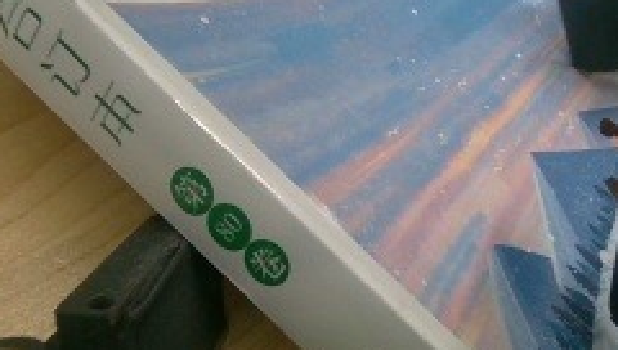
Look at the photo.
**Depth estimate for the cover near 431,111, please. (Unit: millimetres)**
around 111 mm

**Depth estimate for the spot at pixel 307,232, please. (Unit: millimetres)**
around 70 mm

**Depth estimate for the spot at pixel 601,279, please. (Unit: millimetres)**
around 96 mm

